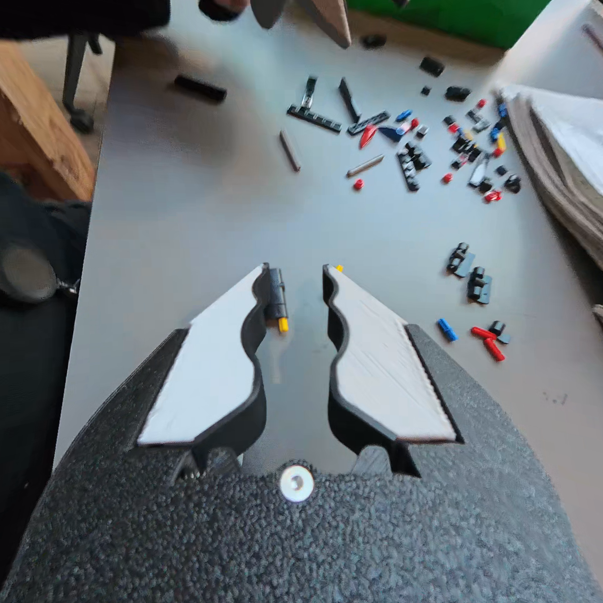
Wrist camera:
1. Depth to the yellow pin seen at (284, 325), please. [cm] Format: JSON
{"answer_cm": 16.6}
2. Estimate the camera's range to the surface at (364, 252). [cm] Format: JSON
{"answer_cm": 20.2}
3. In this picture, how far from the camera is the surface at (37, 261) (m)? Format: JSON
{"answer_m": 0.158}
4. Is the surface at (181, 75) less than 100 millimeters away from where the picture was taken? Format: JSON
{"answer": false}
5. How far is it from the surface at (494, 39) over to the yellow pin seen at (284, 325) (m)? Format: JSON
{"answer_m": 0.424}
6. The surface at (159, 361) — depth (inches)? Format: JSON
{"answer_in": 3.2}
